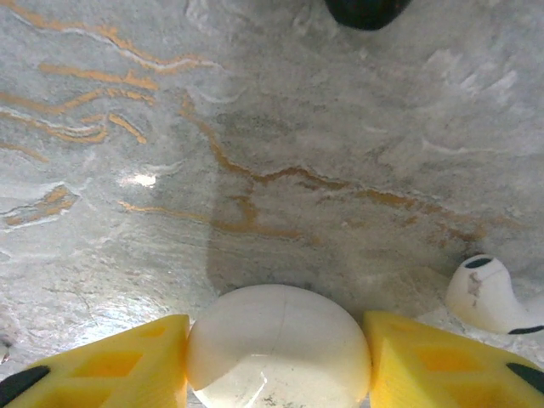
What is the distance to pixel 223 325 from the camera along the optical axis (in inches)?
3.03

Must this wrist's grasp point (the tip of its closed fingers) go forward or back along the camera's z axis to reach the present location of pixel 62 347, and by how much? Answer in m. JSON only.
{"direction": "forward", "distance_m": 0.022}

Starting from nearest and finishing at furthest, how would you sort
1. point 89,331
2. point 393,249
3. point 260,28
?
1. point 260,28
2. point 393,249
3. point 89,331

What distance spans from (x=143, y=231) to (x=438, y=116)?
7.1 cm

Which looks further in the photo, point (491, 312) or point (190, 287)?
point (190, 287)

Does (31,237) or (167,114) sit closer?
(167,114)

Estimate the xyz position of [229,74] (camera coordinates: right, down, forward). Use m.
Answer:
(-0.008, -0.024, 0.061)

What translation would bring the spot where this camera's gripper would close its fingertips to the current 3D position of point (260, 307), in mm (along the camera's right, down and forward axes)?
(-4, -12, -17)

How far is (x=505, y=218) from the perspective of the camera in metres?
0.072

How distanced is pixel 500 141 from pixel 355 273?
0.043m

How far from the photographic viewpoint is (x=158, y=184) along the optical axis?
0.246ft

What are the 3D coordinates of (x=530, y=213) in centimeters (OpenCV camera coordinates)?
(5.5, 0.2, 7.1)

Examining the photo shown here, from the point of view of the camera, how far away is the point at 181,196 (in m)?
0.076

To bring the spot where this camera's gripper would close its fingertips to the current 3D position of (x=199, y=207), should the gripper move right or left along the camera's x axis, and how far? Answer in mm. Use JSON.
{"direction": "left", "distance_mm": 18}

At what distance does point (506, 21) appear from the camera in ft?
0.172

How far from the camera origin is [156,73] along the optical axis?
0.202 feet

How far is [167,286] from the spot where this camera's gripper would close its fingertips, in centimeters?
3.3

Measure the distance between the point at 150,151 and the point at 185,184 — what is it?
10 millimetres

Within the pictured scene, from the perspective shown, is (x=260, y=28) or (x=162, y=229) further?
(x=162, y=229)

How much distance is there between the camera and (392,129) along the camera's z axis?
2.50 inches

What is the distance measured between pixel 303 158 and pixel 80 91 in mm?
46

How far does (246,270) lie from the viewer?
0.286 feet

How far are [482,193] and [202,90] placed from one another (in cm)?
6.1

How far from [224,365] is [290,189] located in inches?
1.67

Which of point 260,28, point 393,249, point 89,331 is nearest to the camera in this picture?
point 260,28

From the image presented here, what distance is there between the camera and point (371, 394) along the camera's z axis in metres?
0.083

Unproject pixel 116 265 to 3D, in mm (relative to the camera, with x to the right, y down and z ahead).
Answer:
(-43, 17, 91)
